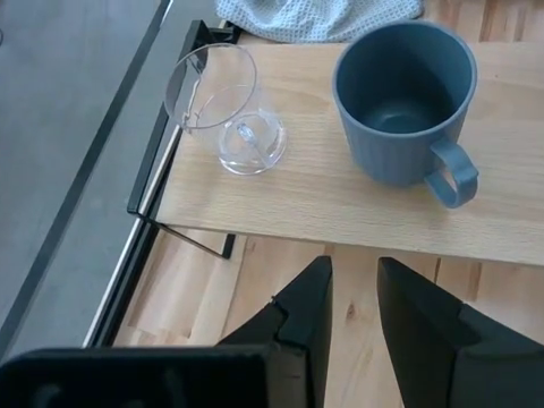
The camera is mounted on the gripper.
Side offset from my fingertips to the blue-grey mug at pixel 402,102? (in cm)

Right 5.5 centimetres

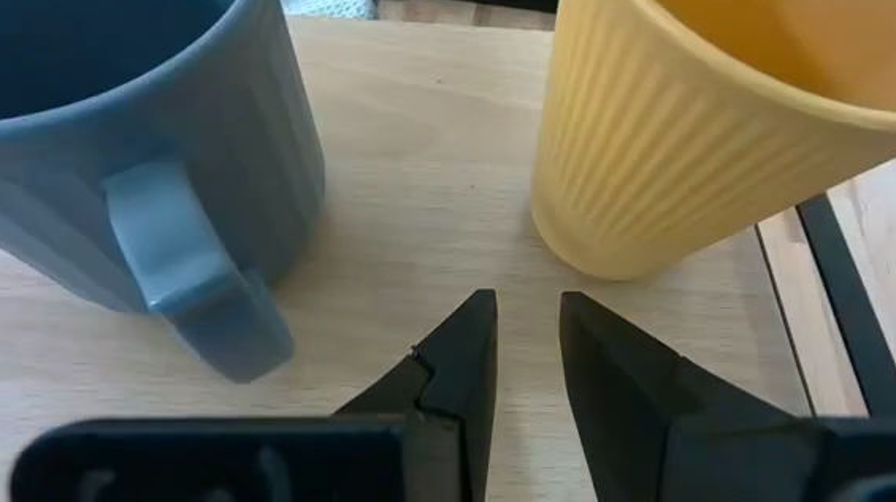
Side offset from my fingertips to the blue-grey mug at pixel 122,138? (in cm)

Left 7.0 centimetres

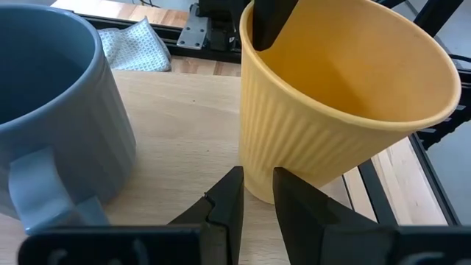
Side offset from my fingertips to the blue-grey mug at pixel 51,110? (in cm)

Left 7.4 centimetres

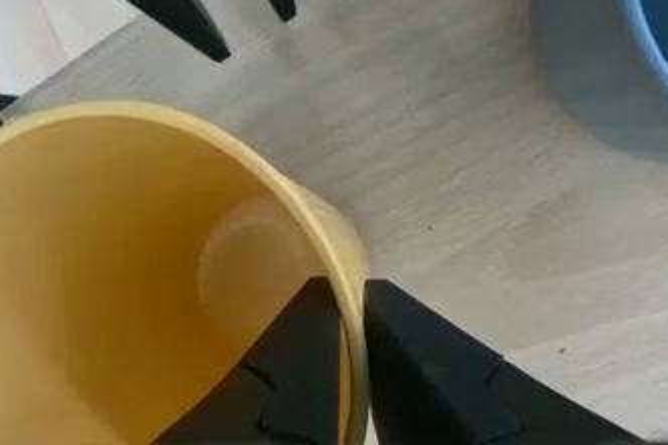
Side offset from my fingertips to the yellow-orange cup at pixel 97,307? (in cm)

Left 5.8 centimetres

